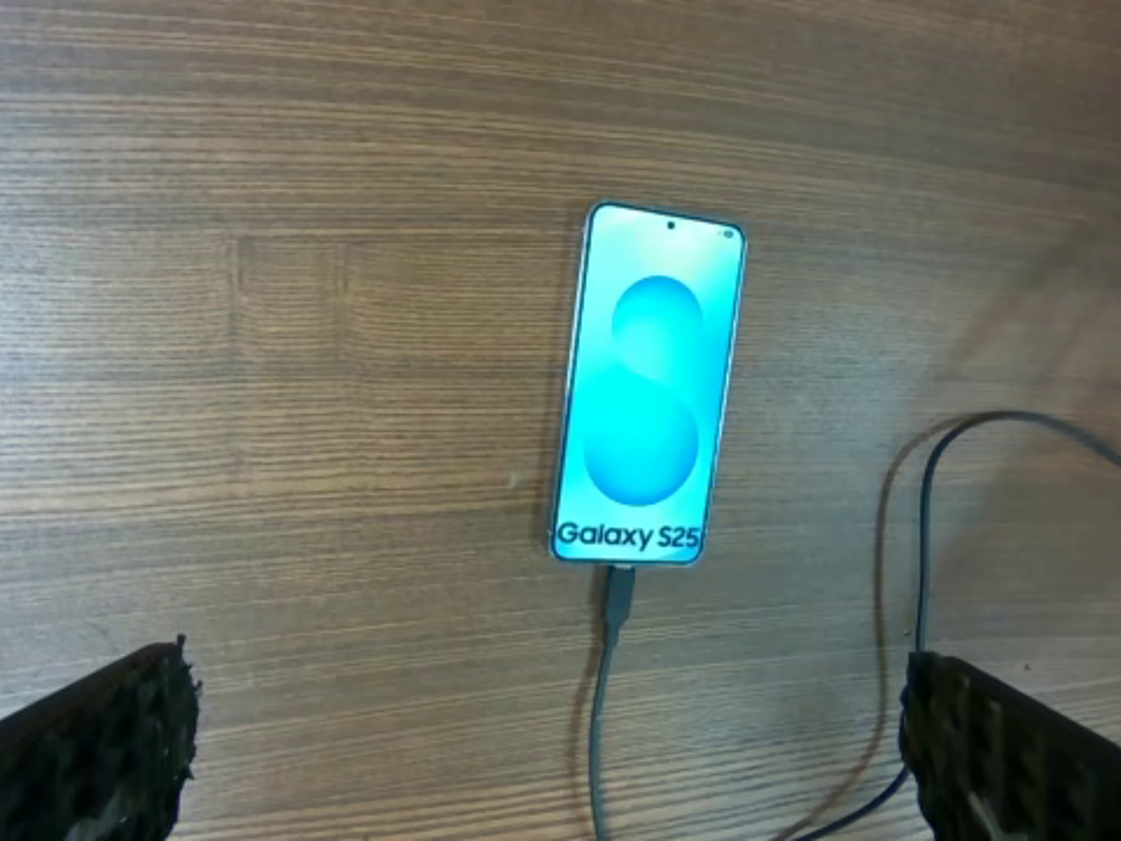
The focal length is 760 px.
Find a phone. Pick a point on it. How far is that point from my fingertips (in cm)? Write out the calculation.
Where the fingertips would meet: pixel (554, 690), depth ~ 9.5 cm
Phone: pixel (662, 258), depth ~ 30.8 cm
Ahead = object depth - fingertip depth = 30.8 - 9.5 = 21.3 cm
Right of the fingertips ~ 4.1 cm
Down from the fingertips ~ -10.0 cm
Straight-line distance = sqrt(ahead**2 + right**2 + down**2) = sqrt(21.3**2 + 4.1**2 + (-10.0)**2) = 23.9 cm
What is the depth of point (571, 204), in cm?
30.3
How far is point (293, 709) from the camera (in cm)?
29.6
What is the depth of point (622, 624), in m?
0.33
